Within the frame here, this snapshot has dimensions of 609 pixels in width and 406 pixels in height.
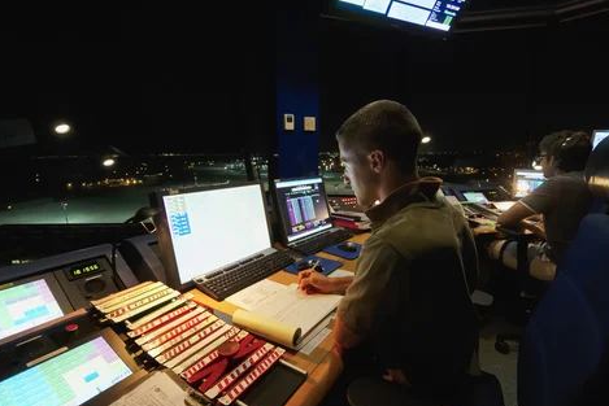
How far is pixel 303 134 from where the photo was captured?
2.52m

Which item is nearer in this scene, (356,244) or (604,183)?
(604,183)

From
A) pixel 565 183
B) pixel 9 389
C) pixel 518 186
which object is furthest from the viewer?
pixel 518 186

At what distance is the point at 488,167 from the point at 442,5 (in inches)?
127

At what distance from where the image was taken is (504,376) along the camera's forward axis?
203 centimetres

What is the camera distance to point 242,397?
26.6 inches

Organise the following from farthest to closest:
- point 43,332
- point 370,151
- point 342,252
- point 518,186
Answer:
point 518,186 → point 342,252 → point 370,151 → point 43,332

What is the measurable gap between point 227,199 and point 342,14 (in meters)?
1.83

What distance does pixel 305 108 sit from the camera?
2.50 metres

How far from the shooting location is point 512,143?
13.6ft

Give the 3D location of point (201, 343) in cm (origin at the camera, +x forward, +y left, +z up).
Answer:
(80, 29, -40)

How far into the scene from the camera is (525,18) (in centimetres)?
344

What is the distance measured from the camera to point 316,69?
251cm

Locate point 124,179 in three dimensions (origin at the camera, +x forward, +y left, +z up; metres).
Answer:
(9.83, 6.29, 0.80)

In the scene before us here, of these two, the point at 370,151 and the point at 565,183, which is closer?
the point at 370,151

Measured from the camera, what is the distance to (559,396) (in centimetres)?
70

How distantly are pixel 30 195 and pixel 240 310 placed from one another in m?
7.63

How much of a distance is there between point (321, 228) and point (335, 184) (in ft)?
8.88

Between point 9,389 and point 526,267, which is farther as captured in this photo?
point 526,267

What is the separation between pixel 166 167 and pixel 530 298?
569 cm

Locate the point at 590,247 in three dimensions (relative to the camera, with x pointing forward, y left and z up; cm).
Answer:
(81, -81, -13)

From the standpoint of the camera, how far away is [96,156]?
4134 millimetres

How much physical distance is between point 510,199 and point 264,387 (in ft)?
12.8
